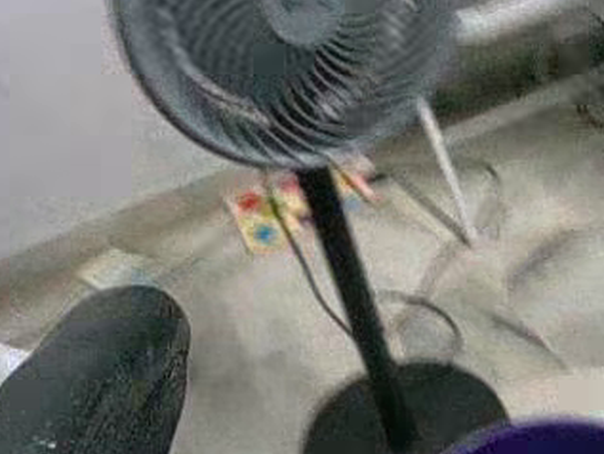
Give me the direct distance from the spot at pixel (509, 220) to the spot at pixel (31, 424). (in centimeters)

129 centimeters

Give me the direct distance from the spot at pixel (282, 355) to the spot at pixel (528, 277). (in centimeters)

40 centimeters

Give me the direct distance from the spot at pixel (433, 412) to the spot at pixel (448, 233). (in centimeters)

38 centimeters

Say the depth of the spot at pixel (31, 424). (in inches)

3 inches

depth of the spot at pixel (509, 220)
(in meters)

1.30 meters

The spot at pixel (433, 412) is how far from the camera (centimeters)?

102 centimeters

